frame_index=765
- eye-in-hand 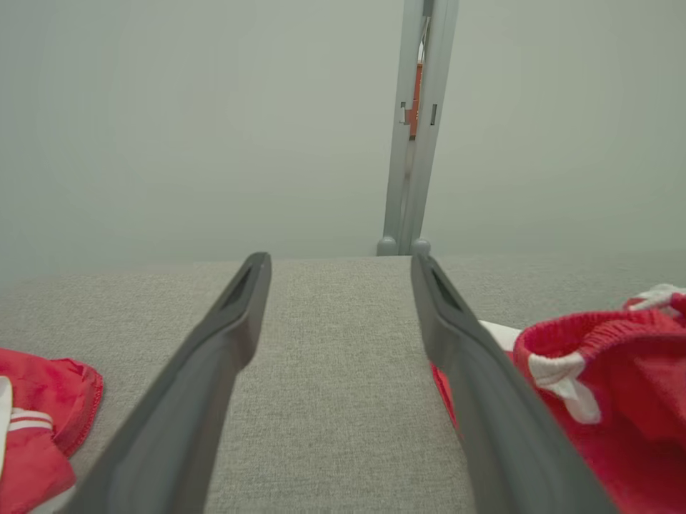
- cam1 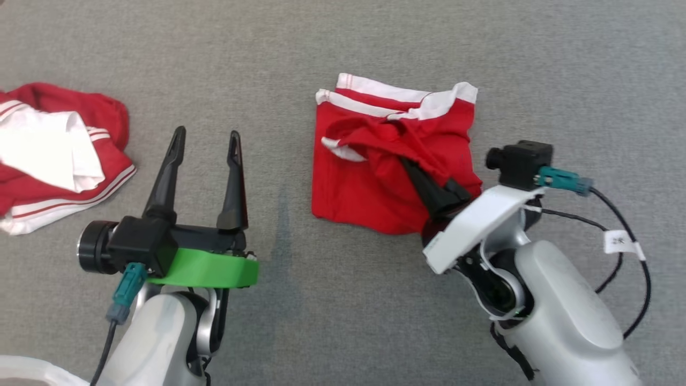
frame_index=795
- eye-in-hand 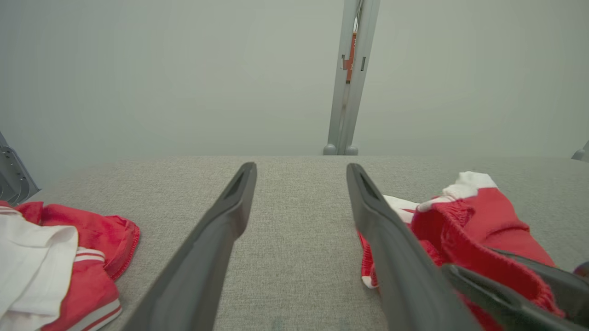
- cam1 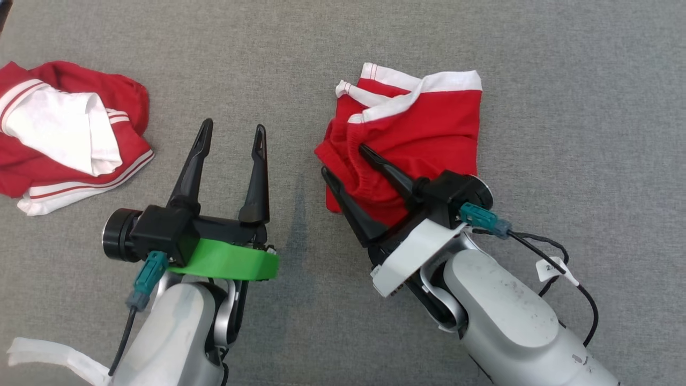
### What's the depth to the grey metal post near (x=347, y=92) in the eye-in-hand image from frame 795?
~627 millimeters

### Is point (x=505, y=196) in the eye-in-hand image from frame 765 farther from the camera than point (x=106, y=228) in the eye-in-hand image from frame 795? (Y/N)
Y

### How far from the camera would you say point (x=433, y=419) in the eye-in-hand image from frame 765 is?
~218 millimeters

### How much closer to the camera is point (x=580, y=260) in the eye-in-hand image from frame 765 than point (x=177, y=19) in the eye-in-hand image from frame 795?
94 millimeters

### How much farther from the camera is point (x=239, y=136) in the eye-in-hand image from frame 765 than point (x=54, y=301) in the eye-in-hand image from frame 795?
448 millimeters

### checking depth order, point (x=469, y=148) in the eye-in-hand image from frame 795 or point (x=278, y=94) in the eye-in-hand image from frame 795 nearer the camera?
point (x=278, y=94) in the eye-in-hand image from frame 795

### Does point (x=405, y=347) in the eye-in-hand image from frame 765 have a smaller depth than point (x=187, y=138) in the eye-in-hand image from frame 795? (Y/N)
Y

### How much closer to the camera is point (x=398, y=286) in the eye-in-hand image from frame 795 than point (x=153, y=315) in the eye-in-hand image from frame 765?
240 millimeters

